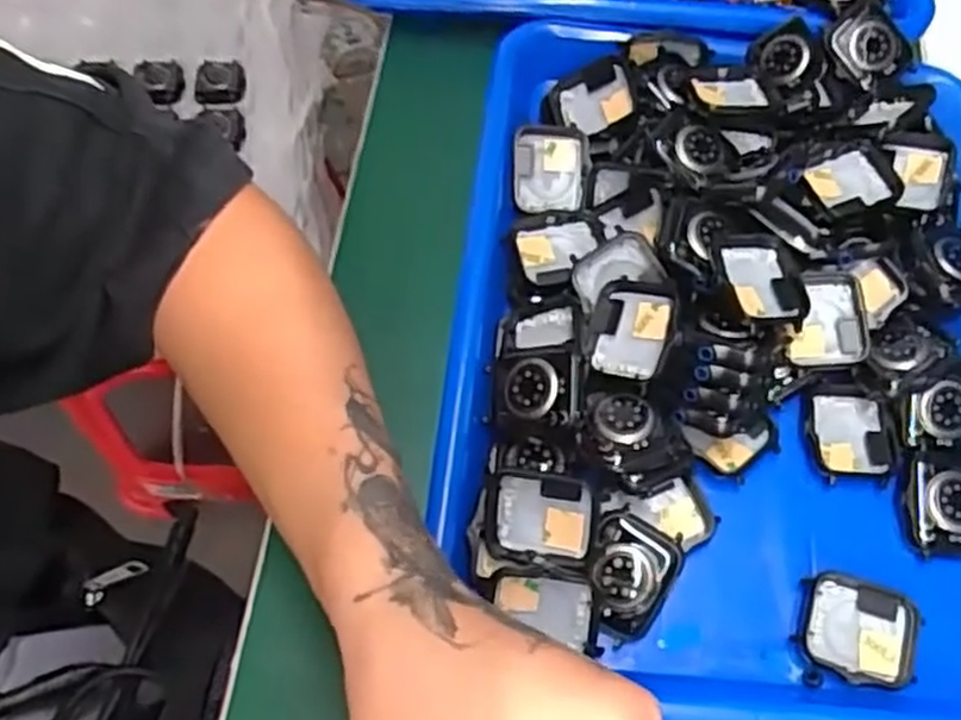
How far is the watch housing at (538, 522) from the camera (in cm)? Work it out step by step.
Opposite edges: (486, 517), (592, 517)
Physical span ~ 4.1 cm
Span in the image = 592 - 486 = 106 px
Focal length ~ 860 px
Depth = focal length * physical span / span in the image = 860 * 4.1 / 106 = 33.3 cm
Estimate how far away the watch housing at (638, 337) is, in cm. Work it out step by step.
Opposite edges: (632, 282), (632, 381)
Physical span ~ 4.1 cm
Span in the image = 381 - 282 = 99 px
Depth = focal length * physical span / span in the image = 860 * 4.1 / 99 = 35.6 cm
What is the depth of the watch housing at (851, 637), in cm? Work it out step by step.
Opposite edges: (798, 631), (918, 630)
Physical span ~ 4.7 cm
Span in the image = sqrt((918 - 798)**2 + (631 - 630)**2) = 120 px
Depth = focal length * physical span / span in the image = 860 * 4.7 / 120 = 33.7 cm
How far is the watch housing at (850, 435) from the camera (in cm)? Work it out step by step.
Opposite edges: (807, 435), (891, 435)
Physical span ~ 3.6 cm
Span in the image = 891 - 807 = 84 px
Depth = focal length * physical span / span in the image = 860 * 3.6 / 84 = 36.9 cm
